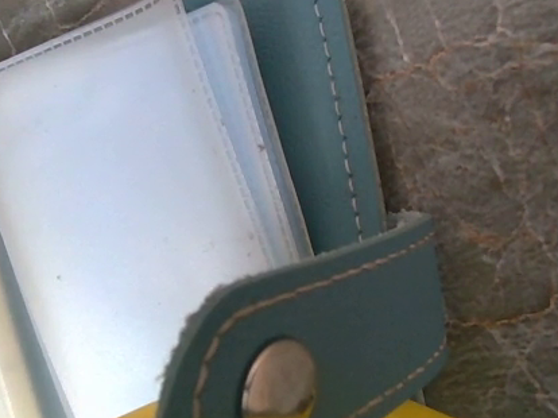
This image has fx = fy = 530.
When the spot at pixel column 542, row 364 and the strap near column 360, row 312 are compared by camera distance, the farther is the spot at pixel column 542, row 364.
The depth of the spot at pixel column 457, row 174 is 80mm.
Of the spot at pixel column 7, row 357 and the spot at pixel column 143, row 49, the one farther from the camera is the spot at pixel column 7, row 357.
The camera is separated from the spot at pixel column 480, row 371 by 85mm.
